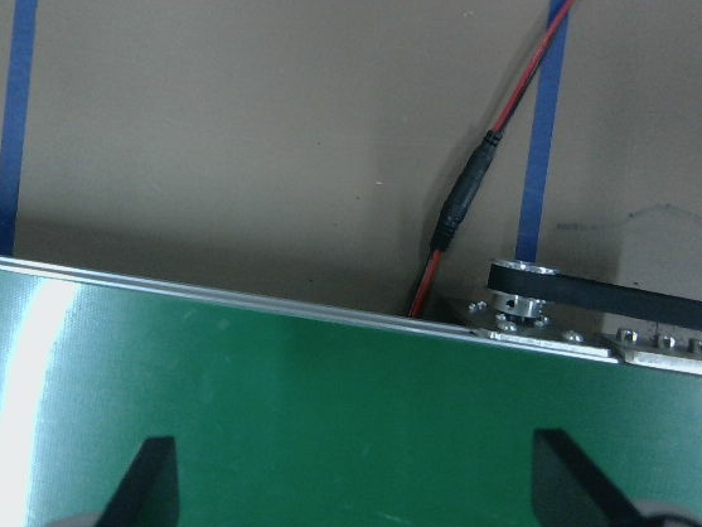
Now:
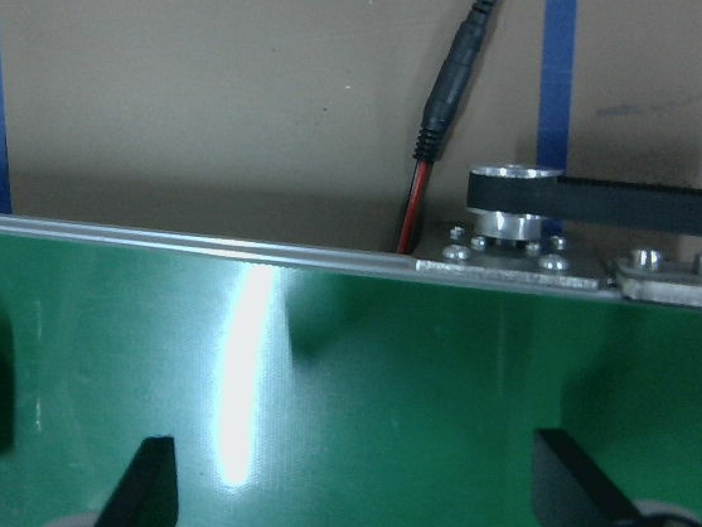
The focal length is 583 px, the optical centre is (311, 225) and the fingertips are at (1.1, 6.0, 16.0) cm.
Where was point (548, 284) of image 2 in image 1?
[571, 351]
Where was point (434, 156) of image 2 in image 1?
[447, 246]
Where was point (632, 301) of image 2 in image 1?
[627, 365]
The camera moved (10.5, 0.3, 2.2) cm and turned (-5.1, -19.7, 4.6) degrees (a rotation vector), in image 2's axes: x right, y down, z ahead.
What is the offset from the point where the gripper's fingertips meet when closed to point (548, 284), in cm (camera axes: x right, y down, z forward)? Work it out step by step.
Same point in image 1: (571, 351)
Lens distortion: small
Corrected for the turn = (571, 351) rotated by (5.1, 19.7, -4.6) degrees = (872, 287)
Disparity in x = 872 − 548 = 324 px
Pixels from centre = 872 − 311 = 561 px
Depth = (focal length × move right − pixels from centre × move ahead) / disparity = (583 × 10.5 − 561 × 2.2) / 324 = (6121.5 − 1234.2) / 324 = 4887.3 / 324 = 15.1 cm
Right of the camera = (x − centre x) × depth / focal length = (548 − 311) × 15.1 / 583 = 6.1 cm
Down from the camera = (y − centre y) × depth / focal length = (284 − 225) × 15.1 / 583 = 1.5 cm
From the fingertips = (right, down, depth) − fingertips = (6.1, 1.5, 15.1) − (1.1, 6.0, 16.0) = (5.0, -4.5, -0.9) cm
Would closing now pinch that exact spot? no
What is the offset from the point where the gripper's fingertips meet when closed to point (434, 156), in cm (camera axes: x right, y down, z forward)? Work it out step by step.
Same point in image 1: (447, 246)
Lens distortion: small
Corrected for the turn = (447, 246) rotated by (5.1, 19.7, -4.6) degrees = (687, 171)
Disparity in x = 687 − 434 = 253 px
Pixels from centre = 687 − 311 = 376 px
Depth = (focal length × move right − pixels from centre × move ahead) / disparity = (583 × 10.5 − 376 × 2.2) / 253 = (6121.5 − 827.2) / 253 = 5294.3 / 253 = 20.9 cm
Right of the camera = (x − centre x) × depth / focal length = (434 − 311) × 20.9 / 583 = 4.4 cm
Down from the camera = (y − centre y) × depth / focal length = (156 − 225) × 20.9 / 583 = -2.5 cm
From the fingertips = (right, down, depth) − fingertips = (4.4, -2.5, 20.9) − (1.1, 6.0, 16.0) = (3.3, -8.5, 4.9) cm
Would closing now pinch that exact spot? no
